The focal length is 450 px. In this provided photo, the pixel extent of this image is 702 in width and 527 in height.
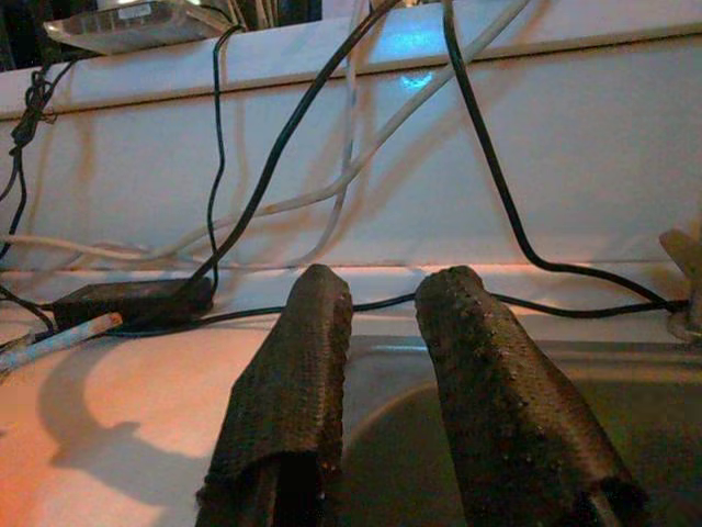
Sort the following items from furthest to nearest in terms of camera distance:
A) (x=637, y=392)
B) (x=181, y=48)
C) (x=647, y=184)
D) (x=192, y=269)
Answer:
(x=192, y=269)
(x=181, y=48)
(x=647, y=184)
(x=637, y=392)

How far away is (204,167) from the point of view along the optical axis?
38.0 centimetres

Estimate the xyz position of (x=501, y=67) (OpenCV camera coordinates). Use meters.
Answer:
(0.104, -0.132, 0.303)

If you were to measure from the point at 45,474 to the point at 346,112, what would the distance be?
28.9 centimetres

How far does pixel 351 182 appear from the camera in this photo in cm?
35.4

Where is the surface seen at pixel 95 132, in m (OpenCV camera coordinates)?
(-0.234, -0.114, 0.400)

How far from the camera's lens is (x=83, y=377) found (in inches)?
12.34

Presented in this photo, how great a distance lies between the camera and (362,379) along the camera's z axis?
285mm

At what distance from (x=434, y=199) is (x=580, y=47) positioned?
14.0cm

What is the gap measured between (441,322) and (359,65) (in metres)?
0.279

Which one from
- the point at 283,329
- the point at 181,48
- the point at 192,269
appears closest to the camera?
the point at 283,329

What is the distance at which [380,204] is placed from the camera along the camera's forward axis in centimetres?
35.7

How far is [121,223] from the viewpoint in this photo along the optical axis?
41.9 centimetres

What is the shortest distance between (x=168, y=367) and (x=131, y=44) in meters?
0.253

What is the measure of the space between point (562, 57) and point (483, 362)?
11.69 inches

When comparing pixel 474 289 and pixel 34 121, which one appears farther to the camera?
pixel 34 121

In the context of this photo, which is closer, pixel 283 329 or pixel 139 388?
pixel 283 329

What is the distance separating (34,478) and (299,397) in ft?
0.777

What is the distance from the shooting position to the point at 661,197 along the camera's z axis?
1.014ft

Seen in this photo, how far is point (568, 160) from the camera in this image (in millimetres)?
313

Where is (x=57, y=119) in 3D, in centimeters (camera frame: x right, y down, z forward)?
(-27.4, -12.9, 40.8)

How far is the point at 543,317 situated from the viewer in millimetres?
338
